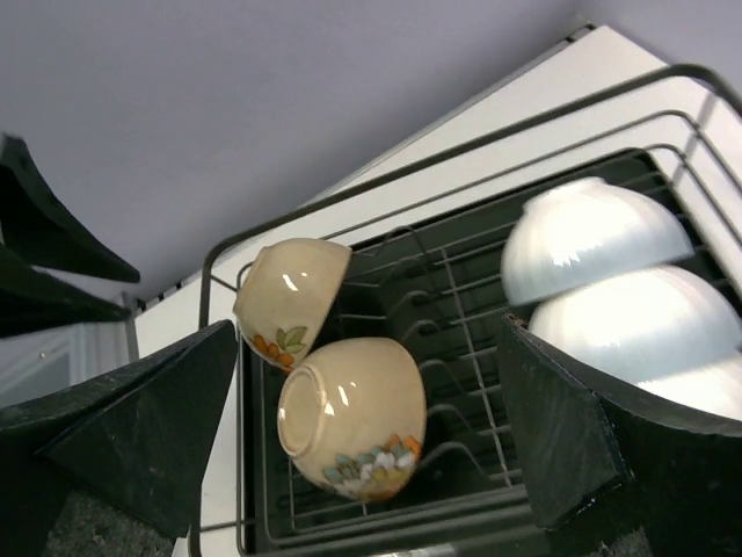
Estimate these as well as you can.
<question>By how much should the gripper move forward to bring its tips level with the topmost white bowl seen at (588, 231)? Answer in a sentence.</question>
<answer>For the fingertips to be even with the topmost white bowl seen at (588, 231), the arm must advance 4.4 in.</answer>
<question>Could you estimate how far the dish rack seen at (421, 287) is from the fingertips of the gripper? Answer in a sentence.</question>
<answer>The separation between the fingertips and the dish rack measures 11.5 in.</answer>
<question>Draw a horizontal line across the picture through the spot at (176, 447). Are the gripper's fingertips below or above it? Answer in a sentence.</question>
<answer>In the picture, the gripper's fingertips are above the spot at (176, 447).</answer>
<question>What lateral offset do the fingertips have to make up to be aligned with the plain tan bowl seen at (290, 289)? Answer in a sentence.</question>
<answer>The left/right gap between the gripper fingers and the plain tan bowl seen at (290, 289) measures 2.4 in to the left.</answer>
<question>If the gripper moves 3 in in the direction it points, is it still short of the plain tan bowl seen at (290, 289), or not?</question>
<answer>Yep</answer>
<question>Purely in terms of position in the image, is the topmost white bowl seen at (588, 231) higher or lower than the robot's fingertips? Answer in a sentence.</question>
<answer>The topmost white bowl seen at (588, 231) is higher in the image.</answer>
